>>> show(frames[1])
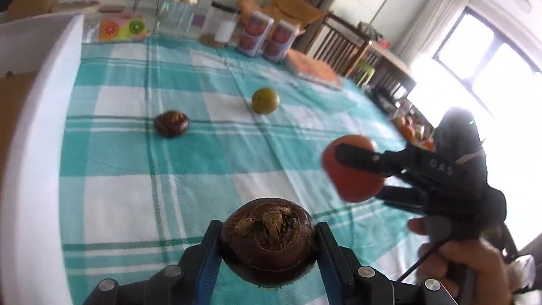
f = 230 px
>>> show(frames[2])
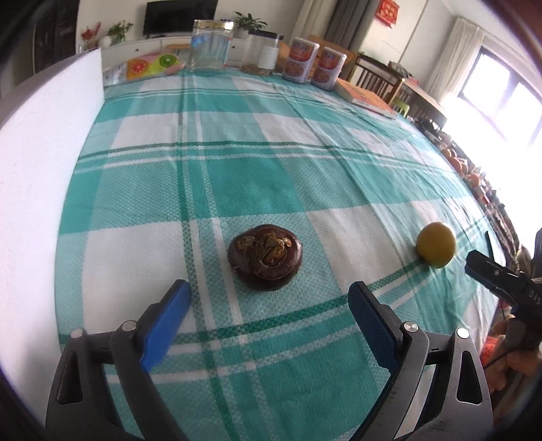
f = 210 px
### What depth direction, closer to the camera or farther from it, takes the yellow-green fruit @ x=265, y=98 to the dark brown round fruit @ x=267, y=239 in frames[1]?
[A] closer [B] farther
[A] closer

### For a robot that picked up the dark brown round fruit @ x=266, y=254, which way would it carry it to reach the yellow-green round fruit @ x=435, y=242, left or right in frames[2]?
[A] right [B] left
[A] right

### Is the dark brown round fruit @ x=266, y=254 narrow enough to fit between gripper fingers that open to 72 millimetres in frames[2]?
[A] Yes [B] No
[A] Yes

